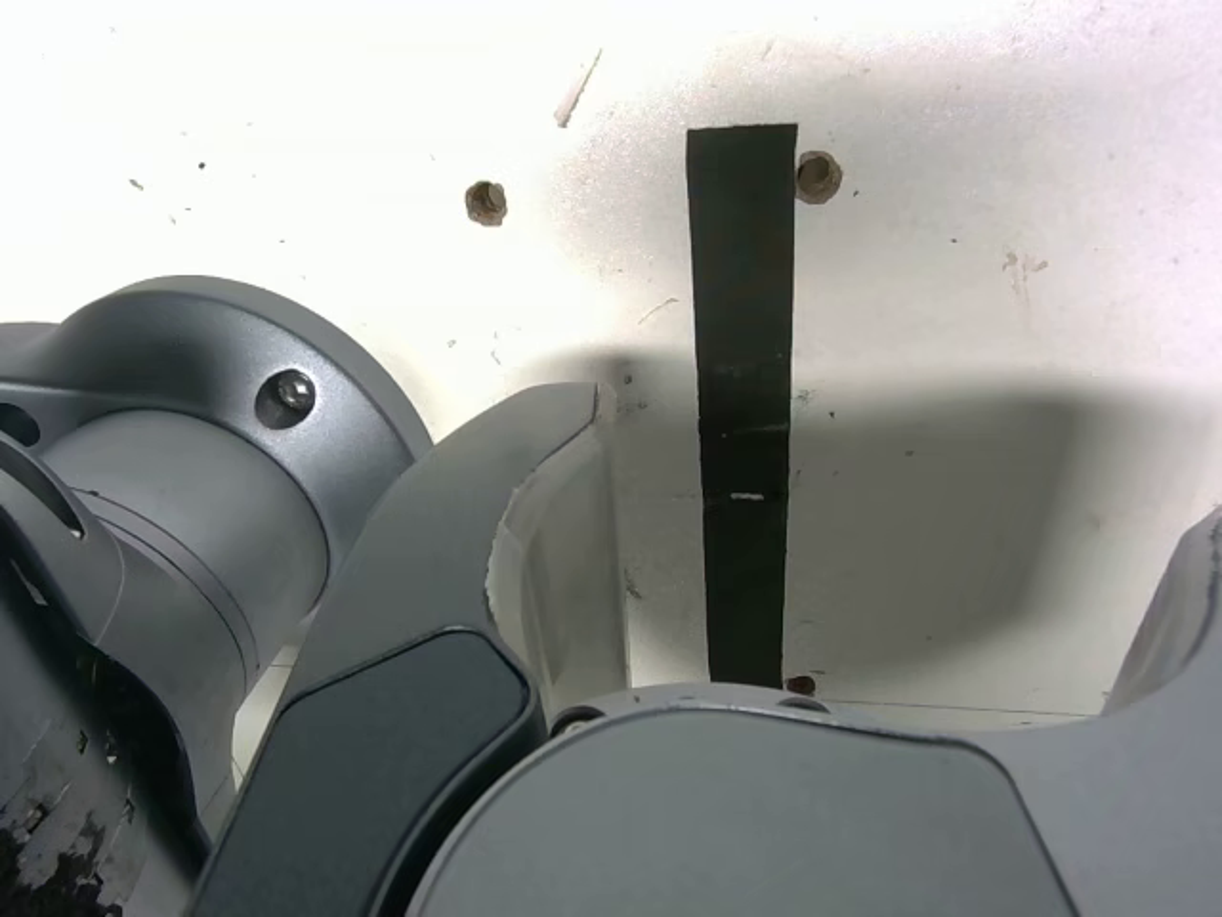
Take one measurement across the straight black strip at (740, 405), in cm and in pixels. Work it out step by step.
Physical size ≈ 1.9 cm
Edges: (699, 405), (789, 405)
Size in pixels = 789 - 699 = 90 px
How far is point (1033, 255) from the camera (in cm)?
13.9
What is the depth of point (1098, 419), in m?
0.15
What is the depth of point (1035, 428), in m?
0.16
